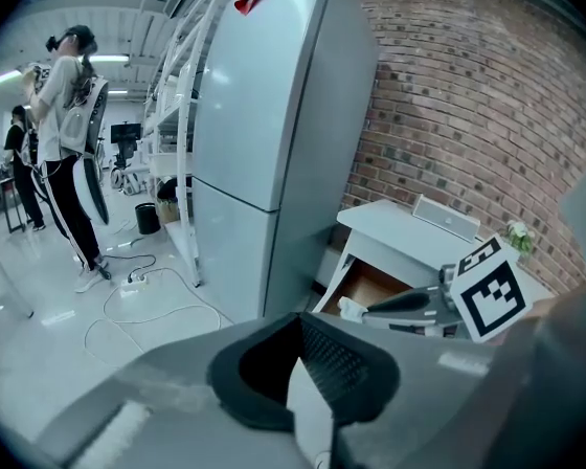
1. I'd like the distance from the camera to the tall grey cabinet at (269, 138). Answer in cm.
31.2
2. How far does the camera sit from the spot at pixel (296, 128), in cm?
32.4
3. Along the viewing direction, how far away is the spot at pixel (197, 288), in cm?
87.5
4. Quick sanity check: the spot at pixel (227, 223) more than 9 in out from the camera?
Yes
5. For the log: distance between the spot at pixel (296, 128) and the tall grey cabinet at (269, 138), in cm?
7.1
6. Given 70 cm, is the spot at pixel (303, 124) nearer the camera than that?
Yes
